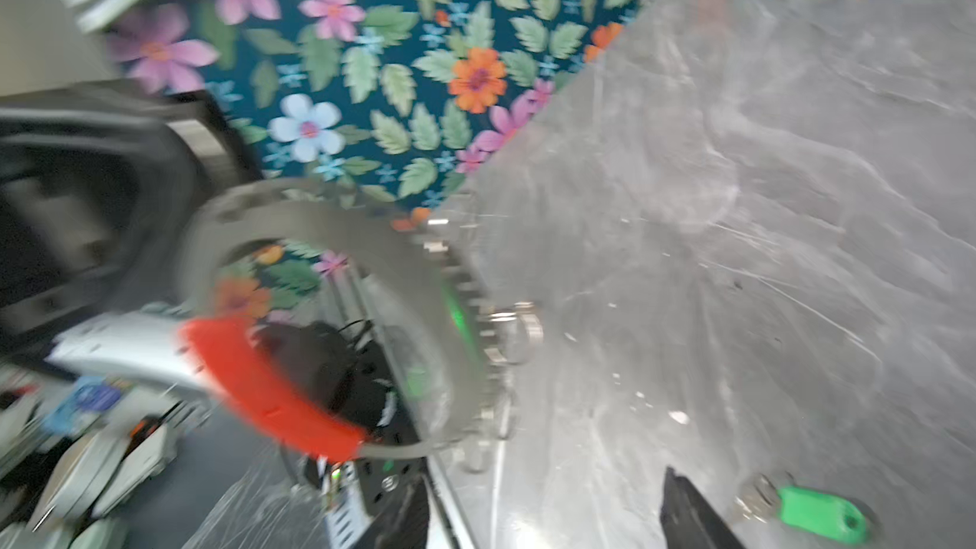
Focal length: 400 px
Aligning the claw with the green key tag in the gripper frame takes 17 cm right and 15 cm down.
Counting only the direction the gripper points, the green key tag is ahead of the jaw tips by 9 cm.
